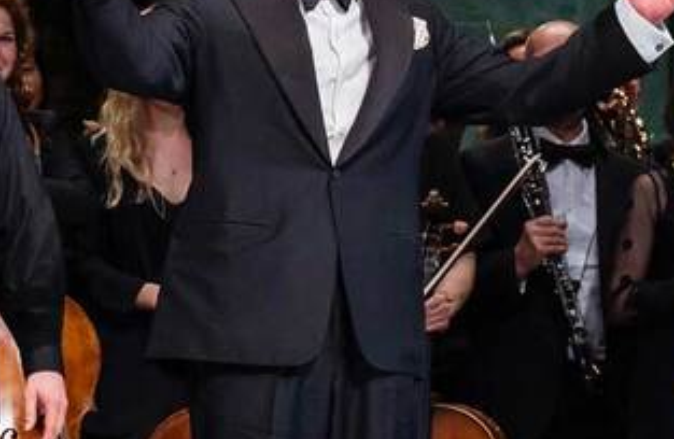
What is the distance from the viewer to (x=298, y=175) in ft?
24.3

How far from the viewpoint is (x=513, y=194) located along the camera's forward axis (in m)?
11.0

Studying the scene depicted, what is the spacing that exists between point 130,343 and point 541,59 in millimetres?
3035

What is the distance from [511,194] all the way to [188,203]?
3.51 m

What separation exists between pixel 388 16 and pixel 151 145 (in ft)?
10.5

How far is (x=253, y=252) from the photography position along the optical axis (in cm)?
733

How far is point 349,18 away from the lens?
768 cm

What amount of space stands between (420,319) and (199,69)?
518mm

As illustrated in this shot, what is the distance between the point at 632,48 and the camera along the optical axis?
741 centimetres

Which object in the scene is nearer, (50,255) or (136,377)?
(50,255)

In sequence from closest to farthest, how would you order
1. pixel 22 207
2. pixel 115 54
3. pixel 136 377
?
pixel 115 54, pixel 22 207, pixel 136 377

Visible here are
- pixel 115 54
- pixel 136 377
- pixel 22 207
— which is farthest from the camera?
pixel 136 377

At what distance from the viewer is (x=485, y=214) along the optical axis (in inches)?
422

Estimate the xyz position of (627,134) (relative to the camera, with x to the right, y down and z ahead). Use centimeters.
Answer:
(69, -20, 1154)

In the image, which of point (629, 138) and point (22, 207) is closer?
point (22, 207)

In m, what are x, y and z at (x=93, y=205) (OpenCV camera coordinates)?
(-0.54, -0.03, 10.73)

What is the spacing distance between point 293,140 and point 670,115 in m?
3.66

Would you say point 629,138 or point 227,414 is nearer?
point 227,414

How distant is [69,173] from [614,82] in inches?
139

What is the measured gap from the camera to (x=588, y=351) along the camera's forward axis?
35.8 ft

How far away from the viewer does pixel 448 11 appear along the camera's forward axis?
1677cm

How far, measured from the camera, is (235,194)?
7380 mm

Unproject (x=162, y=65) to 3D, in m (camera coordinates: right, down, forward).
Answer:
(-0.27, -0.23, 7.37)
